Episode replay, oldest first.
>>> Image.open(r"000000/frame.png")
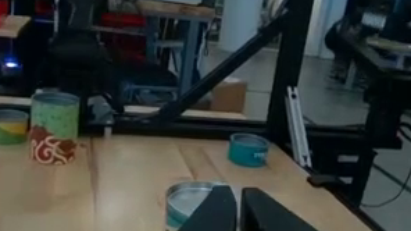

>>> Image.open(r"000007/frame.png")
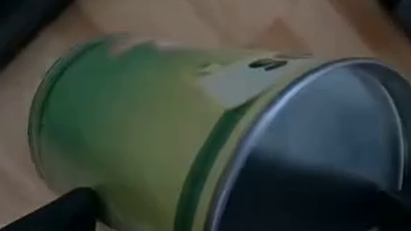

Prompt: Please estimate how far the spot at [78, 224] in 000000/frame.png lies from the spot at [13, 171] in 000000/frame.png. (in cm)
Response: 15.0 cm

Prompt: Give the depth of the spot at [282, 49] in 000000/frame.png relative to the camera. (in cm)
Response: 80.7 cm

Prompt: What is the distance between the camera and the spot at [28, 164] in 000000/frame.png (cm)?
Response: 58.0 cm

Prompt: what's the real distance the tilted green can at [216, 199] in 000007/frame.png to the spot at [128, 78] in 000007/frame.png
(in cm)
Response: 4.5 cm

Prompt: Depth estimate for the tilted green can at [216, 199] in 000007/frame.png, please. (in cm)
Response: 7.6 cm

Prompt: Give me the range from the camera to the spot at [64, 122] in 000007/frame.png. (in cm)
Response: 12.2 cm

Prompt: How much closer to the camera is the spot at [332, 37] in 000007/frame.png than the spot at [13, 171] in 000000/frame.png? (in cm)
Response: 36.0 cm

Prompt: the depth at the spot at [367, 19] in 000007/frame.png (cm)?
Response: 19.6 cm

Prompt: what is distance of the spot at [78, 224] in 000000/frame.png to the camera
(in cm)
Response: 46.0 cm

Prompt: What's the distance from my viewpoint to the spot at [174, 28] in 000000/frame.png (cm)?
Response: 310.1 cm

